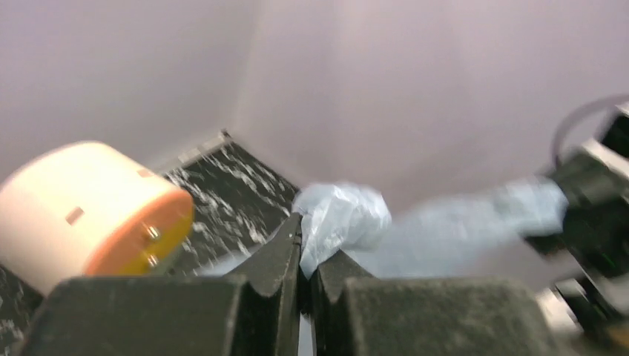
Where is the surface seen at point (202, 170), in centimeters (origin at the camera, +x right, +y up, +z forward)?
(-29.3, 3.0, 88.7)

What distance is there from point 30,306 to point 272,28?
77.7cm

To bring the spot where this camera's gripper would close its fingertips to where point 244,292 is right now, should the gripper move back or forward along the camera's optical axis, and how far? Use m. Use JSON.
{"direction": "back", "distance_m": 0.111}

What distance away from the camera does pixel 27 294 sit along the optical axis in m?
0.534

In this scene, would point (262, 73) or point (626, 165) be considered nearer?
point (626, 165)

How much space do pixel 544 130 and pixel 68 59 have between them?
0.872m

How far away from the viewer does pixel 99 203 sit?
42.4 cm

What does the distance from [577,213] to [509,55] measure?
0.440 meters

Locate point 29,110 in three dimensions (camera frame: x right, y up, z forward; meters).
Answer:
(-0.442, 0.112, 0.500)

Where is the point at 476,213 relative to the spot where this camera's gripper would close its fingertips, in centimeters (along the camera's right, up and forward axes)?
(15.9, -1.3, 14.8)

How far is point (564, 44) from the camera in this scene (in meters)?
0.563

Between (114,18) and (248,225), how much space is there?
503mm

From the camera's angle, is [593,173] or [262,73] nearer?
[593,173]

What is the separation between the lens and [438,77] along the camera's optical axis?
693mm

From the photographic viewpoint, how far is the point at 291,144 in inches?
37.76

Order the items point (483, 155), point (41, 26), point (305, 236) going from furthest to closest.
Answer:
point (483, 155) > point (41, 26) > point (305, 236)

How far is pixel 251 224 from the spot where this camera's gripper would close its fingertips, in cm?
68.2

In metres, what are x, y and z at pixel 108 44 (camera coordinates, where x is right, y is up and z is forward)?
(-0.350, 0.238, 0.554)

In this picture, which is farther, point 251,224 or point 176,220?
point 251,224

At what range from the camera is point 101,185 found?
1.455 feet

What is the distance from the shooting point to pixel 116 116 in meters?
0.650

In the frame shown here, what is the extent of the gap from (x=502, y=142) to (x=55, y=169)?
2.654ft

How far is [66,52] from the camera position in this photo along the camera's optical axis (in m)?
0.501

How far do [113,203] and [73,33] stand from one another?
0.951 feet

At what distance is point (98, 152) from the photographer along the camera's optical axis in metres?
0.495

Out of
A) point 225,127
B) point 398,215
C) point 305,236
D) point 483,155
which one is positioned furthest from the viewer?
point 225,127

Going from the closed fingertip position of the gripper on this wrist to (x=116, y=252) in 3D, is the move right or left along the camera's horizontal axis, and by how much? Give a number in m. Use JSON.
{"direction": "left", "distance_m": 0.252}
